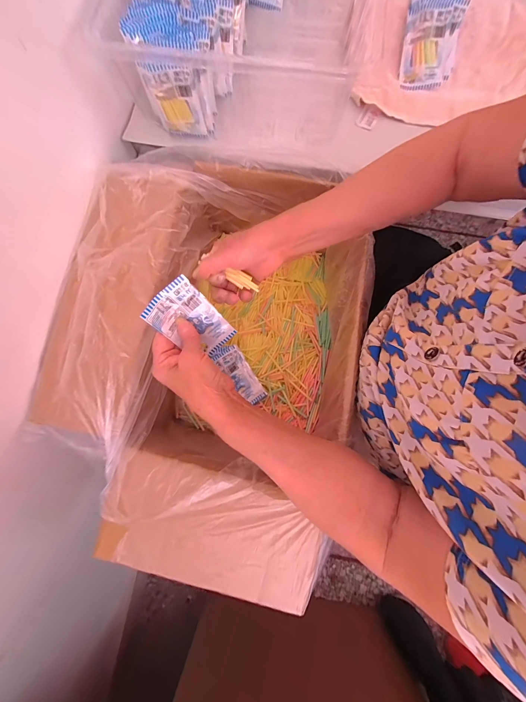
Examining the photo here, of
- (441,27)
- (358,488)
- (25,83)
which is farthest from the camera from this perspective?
(25,83)

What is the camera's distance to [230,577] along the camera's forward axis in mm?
315

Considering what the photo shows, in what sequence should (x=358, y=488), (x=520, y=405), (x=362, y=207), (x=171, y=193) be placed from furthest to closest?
(x=171, y=193) → (x=362, y=207) → (x=358, y=488) → (x=520, y=405)

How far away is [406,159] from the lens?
260 millimetres

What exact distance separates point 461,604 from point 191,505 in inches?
9.23

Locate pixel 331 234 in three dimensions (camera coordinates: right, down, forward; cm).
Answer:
(8.2, -14.2, 32.4)

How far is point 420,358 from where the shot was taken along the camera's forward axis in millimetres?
275

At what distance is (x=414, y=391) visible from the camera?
249mm

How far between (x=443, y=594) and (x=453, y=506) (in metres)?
0.058

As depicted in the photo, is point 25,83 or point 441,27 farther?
point 25,83

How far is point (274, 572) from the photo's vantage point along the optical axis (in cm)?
30.4

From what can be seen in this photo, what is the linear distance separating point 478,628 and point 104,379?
1.189ft

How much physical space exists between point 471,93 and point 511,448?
0.569m

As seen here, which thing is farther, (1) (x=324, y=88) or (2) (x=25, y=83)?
(2) (x=25, y=83)

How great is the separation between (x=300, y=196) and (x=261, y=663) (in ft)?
2.792

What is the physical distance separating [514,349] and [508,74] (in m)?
0.538

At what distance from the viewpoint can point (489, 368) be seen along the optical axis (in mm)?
214

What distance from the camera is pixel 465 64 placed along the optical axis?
432 mm

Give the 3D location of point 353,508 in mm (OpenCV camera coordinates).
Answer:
(83, 144, 261)

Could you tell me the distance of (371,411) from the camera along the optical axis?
1.048 feet

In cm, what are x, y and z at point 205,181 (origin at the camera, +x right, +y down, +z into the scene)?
(-8.1, -23.6, 37.2)

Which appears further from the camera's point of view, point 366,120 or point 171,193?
point 366,120

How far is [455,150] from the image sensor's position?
0.248 meters
